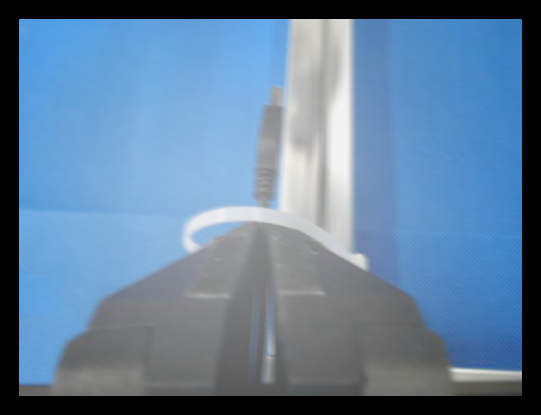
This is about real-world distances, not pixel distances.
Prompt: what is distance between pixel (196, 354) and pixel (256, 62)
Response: 226 mm

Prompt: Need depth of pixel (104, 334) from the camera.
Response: 72 mm

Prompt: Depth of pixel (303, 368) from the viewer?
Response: 67 mm

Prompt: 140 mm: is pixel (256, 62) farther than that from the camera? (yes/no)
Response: yes

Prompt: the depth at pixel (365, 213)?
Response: 232 mm

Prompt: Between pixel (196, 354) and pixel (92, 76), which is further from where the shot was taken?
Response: pixel (92, 76)

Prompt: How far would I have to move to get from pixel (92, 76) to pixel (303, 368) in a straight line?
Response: 246 mm

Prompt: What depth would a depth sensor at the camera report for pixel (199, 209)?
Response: 237 mm

